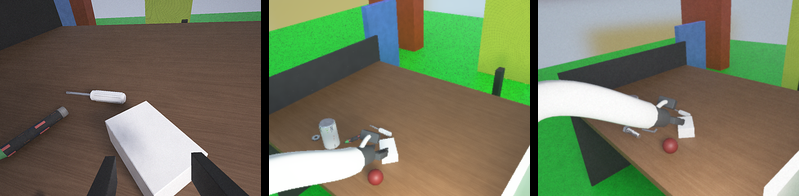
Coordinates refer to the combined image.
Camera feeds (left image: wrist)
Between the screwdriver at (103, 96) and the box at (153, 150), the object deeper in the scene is the screwdriver.
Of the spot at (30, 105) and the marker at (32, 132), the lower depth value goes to the marker at (32, 132).
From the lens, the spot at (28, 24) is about 70 cm away.
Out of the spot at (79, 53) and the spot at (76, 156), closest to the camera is the spot at (76, 156).
